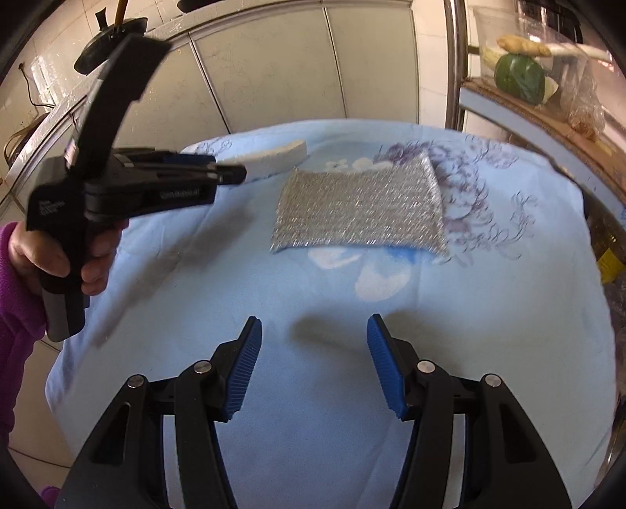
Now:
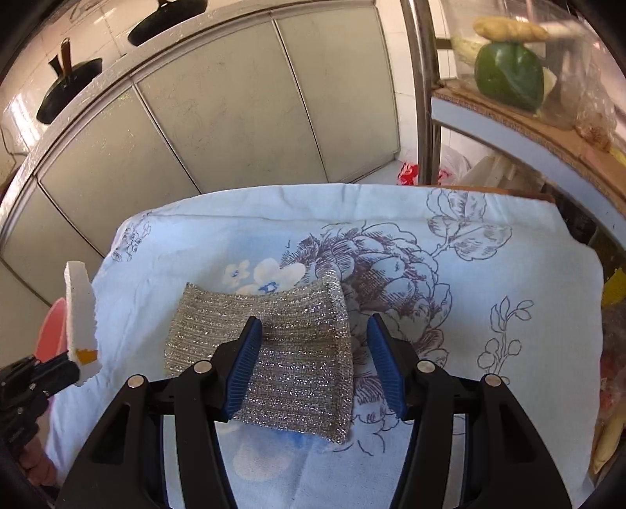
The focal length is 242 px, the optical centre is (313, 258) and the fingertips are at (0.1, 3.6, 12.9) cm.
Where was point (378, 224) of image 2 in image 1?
[441, 142]
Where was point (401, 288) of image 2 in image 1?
[457, 179]
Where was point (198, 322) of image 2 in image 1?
[309, 190]
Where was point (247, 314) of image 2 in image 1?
[356, 184]
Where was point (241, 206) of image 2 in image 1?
[332, 127]
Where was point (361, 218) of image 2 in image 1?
[428, 140]
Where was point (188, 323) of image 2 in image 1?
[300, 191]
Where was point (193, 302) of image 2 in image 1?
[302, 178]
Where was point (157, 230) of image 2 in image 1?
[241, 144]
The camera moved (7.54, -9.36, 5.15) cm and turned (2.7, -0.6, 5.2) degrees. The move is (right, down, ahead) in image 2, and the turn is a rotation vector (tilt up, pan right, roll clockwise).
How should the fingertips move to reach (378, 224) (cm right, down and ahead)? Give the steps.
Same point in image 1: (441, 142)
Lens distortion: too large to triangulate
Depth by eye ≈ 14.4 cm
Right of the camera ≈ 4.0 cm
Down from the camera ≈ -2.1 cm
Offset = (right, down, depth) - fingertips = (4.0, -2.1, 14.4) - (0.1, 3.6, 12.9) = (3.9, -5.7, 1.5) cm
Would the fingertips close on that exact spot? no
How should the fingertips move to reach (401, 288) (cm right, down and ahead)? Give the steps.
Same point in image 1: (457, 179)
Lens distortion: too large to triangulate
Depth by eye ≈ 13.5 cm
Right of the camera ≈ 5.2 cm
Down from the camera ≈ 1.8 cm
Offset = (right, down, depth) - fingertips = (5.2, 1.8, 13.5) - (0.1, 3.6, 12.9) = (5.1, -1.8, 0.6) cm
Would the fingertips close on that exact spot? no
